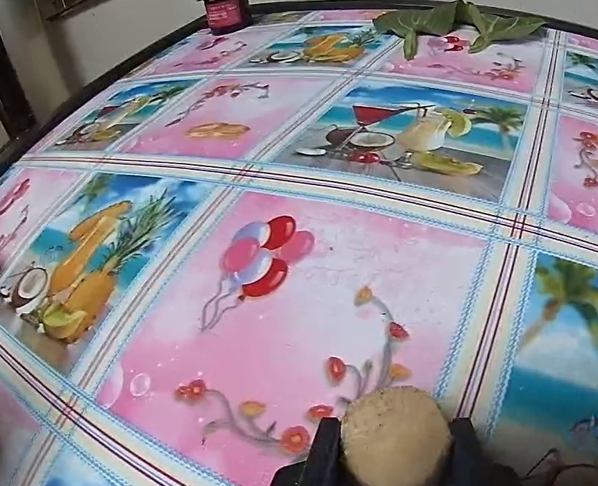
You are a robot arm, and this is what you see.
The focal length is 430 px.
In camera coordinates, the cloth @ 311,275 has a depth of 174 mm.
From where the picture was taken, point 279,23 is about 503 mm away.
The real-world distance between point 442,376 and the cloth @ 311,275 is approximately 68 mm.
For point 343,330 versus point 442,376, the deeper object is point 343,330.
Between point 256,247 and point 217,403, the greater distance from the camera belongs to point 256,247.
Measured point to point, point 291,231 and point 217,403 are 85 mm apart.
